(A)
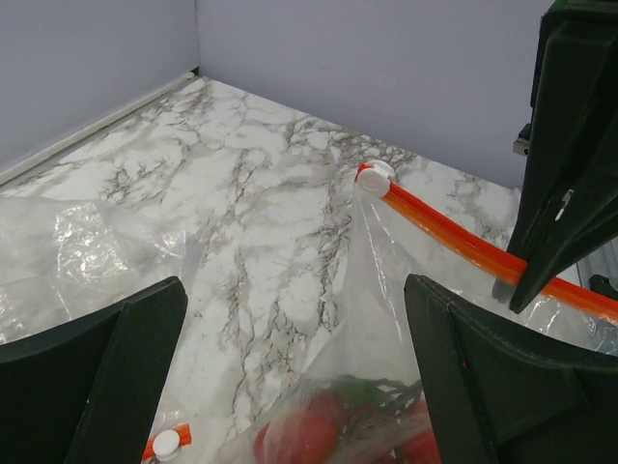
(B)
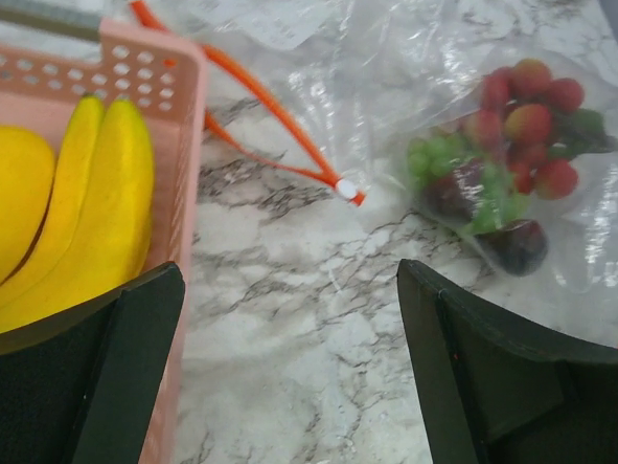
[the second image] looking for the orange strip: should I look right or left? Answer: left
